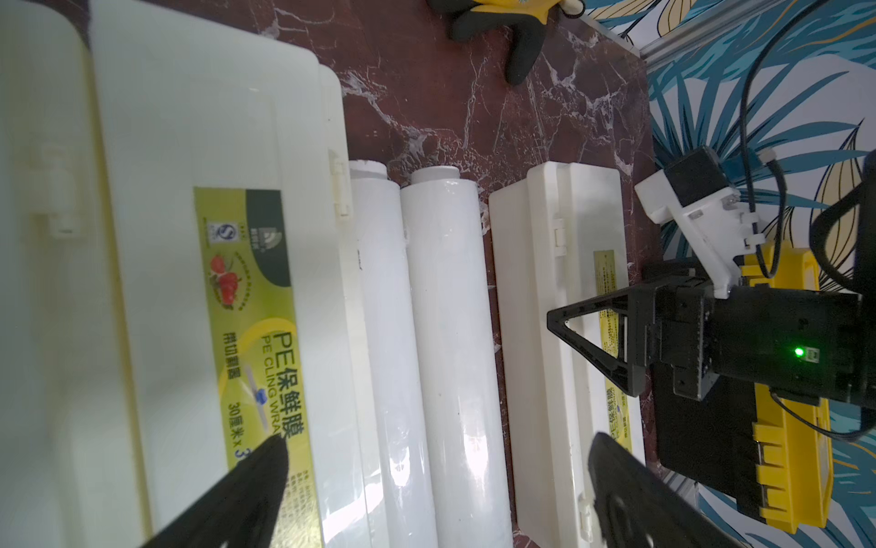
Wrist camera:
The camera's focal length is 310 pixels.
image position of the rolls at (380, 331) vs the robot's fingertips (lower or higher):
Higher
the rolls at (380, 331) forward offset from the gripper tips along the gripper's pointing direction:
10 cm
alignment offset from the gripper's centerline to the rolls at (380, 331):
Left by 4 cm, down by 3 cm
